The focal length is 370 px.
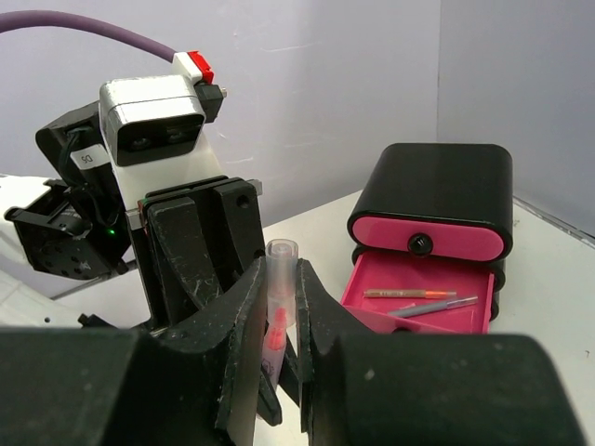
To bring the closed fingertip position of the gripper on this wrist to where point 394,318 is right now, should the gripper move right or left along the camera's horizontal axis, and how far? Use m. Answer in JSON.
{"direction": "right", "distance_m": 0.119}

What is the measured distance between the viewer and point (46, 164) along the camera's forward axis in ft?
2.049

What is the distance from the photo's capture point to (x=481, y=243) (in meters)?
0.420

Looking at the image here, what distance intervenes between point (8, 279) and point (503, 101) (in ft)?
2.720

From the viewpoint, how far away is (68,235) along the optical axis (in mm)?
274

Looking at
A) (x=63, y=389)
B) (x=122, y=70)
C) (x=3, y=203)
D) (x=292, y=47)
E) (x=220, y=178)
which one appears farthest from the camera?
(x=292, y=47)

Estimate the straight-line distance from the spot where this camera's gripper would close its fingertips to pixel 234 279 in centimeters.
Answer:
7.3

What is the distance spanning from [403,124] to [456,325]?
553 millimetres

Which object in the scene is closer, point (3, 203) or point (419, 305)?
point (3, 203)

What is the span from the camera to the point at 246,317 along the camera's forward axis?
87mm

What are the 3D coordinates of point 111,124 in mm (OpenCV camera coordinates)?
(-82, -46, 159)

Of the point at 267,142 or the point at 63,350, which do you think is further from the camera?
the point at 267,142

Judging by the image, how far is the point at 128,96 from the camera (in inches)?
6.20

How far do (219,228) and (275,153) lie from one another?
0.588 meters

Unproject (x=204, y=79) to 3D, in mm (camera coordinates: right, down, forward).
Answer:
(-49, -78, 190)

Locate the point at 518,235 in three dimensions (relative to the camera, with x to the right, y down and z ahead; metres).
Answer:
(0.385, 0.012, 0.630)

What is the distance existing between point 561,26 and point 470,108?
23.1cm

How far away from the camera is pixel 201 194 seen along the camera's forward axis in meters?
0.200

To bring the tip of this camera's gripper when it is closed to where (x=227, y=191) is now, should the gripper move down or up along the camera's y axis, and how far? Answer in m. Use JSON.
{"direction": "up", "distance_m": 0.036}

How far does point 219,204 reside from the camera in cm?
20.1

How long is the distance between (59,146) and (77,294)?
619 mm

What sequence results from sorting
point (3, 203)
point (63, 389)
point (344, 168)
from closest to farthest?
point (63, 389)
point (3, 203)
point (344, 168)

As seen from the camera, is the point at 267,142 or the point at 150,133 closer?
the point at 150,133

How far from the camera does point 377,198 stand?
484 millimetres

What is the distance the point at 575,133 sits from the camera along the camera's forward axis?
1.928ft

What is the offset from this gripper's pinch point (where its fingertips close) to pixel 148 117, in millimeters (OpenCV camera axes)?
(-59, -65, 9)

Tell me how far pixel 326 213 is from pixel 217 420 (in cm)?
74.1
